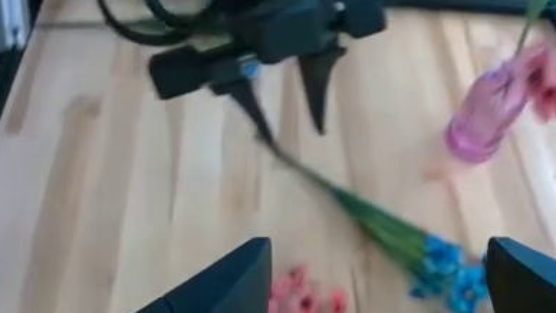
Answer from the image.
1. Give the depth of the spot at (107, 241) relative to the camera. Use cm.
46.5
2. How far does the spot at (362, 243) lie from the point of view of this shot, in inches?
18.5
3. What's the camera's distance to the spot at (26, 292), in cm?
43.7
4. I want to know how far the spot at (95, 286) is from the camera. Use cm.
44.1
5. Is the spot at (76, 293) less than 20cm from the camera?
No
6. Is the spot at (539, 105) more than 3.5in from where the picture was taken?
Yes
